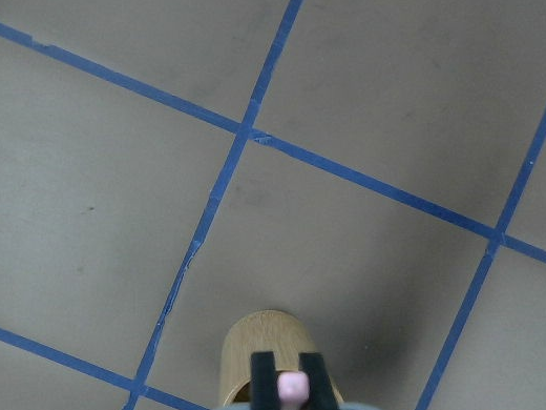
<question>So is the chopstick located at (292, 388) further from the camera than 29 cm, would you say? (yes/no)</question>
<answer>No</answer>
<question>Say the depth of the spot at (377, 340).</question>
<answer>About 42.6 cm.</answer>
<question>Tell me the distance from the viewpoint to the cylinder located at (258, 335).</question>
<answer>The camera is 35.4 cm from the cylinder located at (258, 335).</answer>
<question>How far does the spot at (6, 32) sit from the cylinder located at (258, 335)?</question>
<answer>About 31.7 cm.</answer>
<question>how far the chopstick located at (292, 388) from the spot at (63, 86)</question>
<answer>Estimated: 34.7 cm.</answer>
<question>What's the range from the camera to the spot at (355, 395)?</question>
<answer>About 42.7 cm from the camera.</answer>
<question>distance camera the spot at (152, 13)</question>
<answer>Around 39.8 cm.</answer>
